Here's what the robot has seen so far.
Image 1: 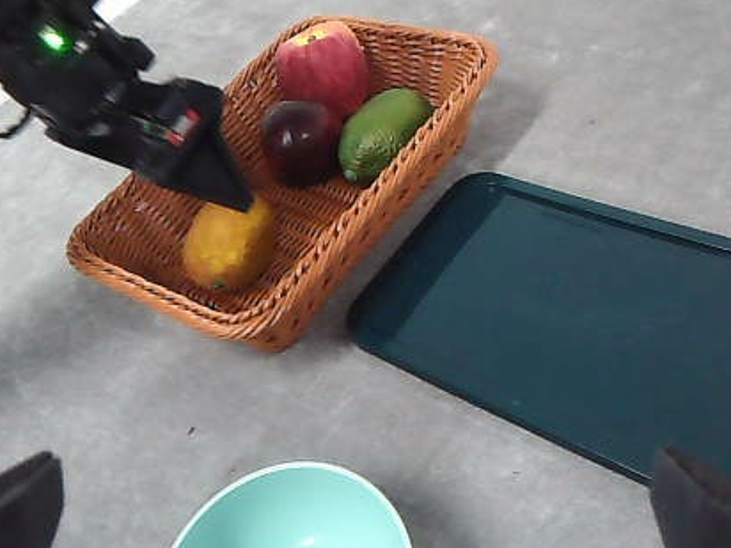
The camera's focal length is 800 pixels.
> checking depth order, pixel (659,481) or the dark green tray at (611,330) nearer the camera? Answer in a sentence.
I'd say pixel (659,481).
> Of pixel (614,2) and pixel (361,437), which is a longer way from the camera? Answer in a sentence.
That would be pixel (614,2).
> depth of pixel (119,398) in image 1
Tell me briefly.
Approximately 0.515 metres.
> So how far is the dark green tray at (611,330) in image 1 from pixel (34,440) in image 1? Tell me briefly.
Best guess: 0.362 metres.
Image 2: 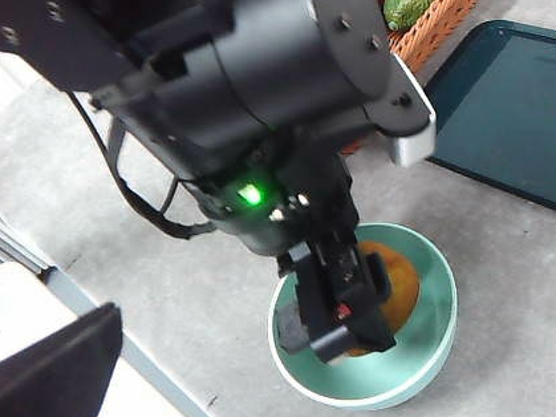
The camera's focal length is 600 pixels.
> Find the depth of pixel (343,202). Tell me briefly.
Maybe 0.300 metres.
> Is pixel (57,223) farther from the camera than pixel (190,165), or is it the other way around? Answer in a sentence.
Pixel (57,223), it's more distant.
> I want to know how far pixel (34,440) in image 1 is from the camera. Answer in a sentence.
Pixel (34,440) in image 1 sits about 0.509 metres away.
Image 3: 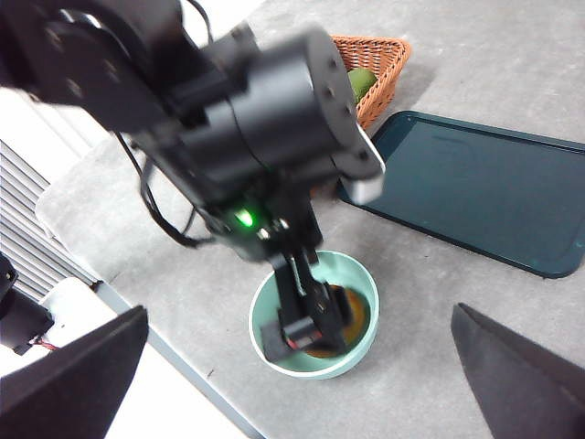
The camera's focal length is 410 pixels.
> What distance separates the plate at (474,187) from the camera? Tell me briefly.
Somewhere near 0.446 metres.
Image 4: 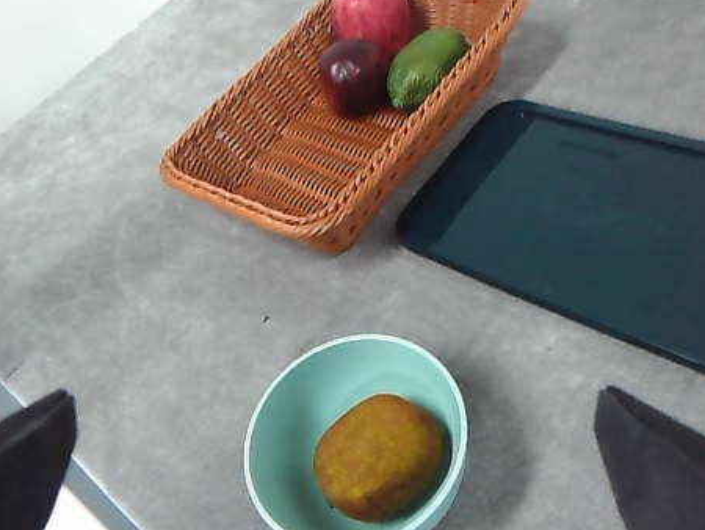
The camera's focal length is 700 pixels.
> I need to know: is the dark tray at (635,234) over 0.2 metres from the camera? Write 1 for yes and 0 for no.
1
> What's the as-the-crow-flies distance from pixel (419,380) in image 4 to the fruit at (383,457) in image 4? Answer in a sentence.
My estimate is 0.053 metres.
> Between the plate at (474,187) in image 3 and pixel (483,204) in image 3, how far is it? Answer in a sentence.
That's roughly 0.025 metres.
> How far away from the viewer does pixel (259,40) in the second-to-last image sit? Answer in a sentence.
Its depth is about 0.842 metres.
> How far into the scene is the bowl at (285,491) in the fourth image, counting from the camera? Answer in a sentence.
It's roughly 0.382 metres from the lens.
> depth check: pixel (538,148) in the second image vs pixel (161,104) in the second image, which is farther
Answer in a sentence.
Pixel (538,148) in the second image is further.
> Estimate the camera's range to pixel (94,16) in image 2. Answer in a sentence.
It's 0.206 metres away.
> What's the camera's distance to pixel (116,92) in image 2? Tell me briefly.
Depth: 0.235 metres.
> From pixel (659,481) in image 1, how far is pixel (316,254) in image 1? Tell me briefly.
Approximately 0.364 metres.
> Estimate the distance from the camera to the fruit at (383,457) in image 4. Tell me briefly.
Maybe 0.367 metres.
